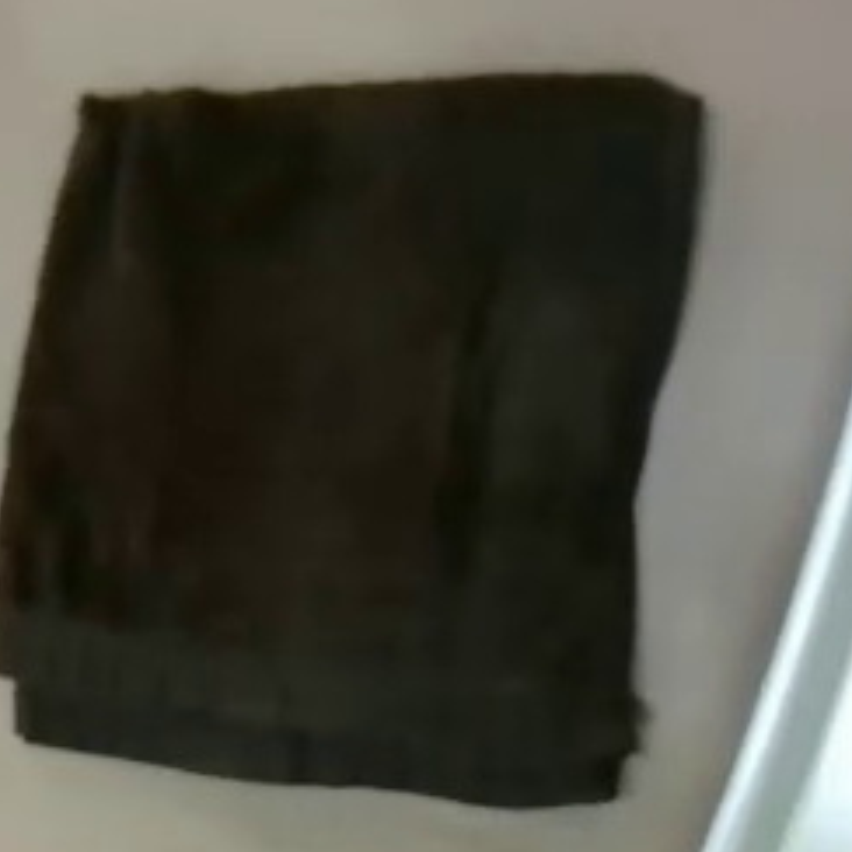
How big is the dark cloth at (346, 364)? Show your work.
Physical size ≈ 16.6 cm
Opposite edges: (297, 782), (379, 85)
Apparent size = √((379 − 297)² + (782 − 85)²) = 702 px
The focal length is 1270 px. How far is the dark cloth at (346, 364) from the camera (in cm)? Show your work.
Distance from the camera = focal length × physical size / apparent size = 1270 × 16.6 / 702 = 30.0 cm
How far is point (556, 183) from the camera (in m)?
0.273
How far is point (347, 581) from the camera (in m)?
0.283
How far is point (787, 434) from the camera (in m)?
0.259
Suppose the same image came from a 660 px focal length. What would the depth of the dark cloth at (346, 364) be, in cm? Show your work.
Distance from the camera = focal length × physical size / apparent size = 660 × 16.6 / 702 = 15.6 cm
